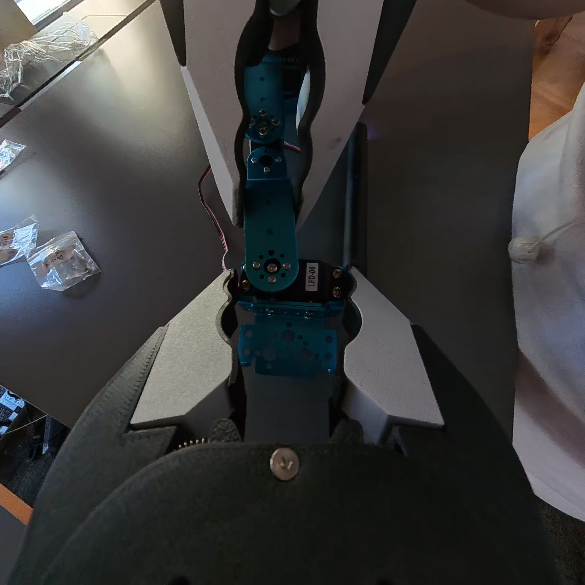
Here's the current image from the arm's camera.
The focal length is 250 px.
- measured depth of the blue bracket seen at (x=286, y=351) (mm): 142
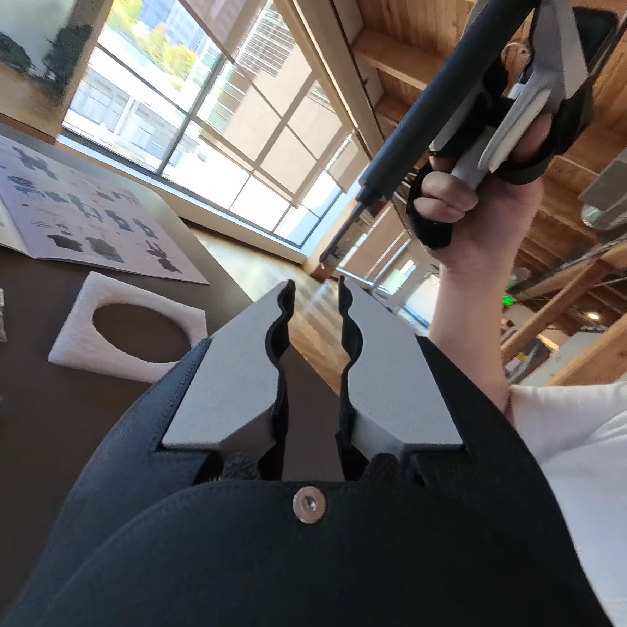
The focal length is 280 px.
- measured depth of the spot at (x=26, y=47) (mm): 1831
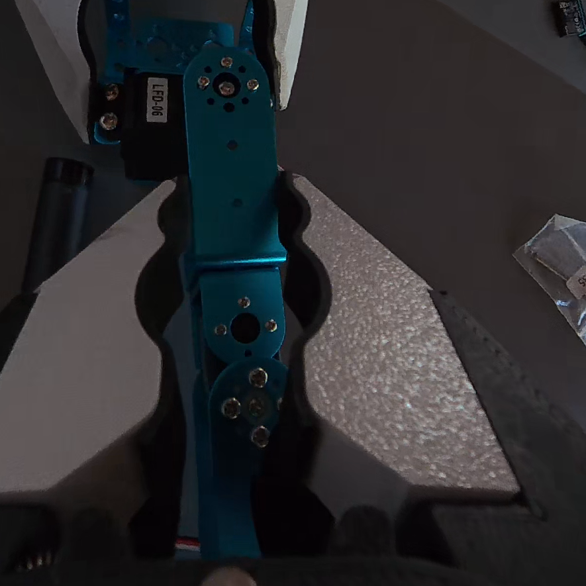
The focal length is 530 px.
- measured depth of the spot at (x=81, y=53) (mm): 142
